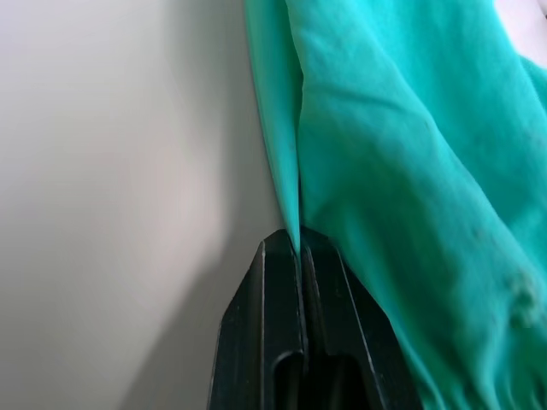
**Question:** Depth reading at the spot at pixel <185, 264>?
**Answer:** 0.085m

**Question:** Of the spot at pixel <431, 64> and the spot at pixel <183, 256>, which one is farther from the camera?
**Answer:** the spot at pixel <431, 64>

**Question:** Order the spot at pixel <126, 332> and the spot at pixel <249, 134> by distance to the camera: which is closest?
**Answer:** the spot at pixel <126, 332>

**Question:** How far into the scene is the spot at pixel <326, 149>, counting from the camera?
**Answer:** 0.083m

